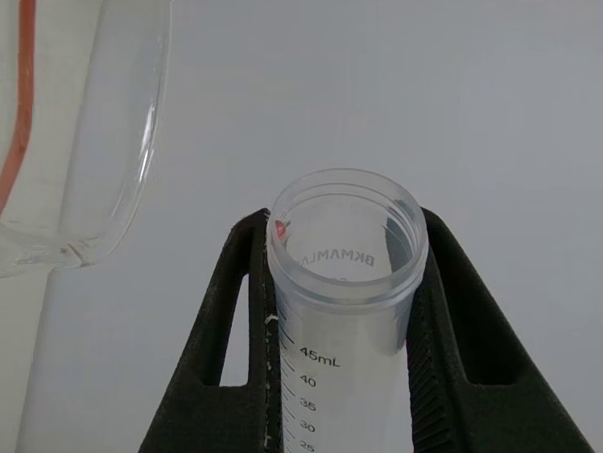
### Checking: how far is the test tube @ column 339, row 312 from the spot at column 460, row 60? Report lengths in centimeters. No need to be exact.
31 cm

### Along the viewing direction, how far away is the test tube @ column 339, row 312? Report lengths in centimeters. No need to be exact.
13 cm

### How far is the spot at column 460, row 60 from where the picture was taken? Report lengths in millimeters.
388 mm

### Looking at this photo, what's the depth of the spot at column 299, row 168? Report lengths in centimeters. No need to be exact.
37 cm

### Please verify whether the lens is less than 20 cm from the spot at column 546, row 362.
no

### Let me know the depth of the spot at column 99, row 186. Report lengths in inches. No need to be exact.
14 in

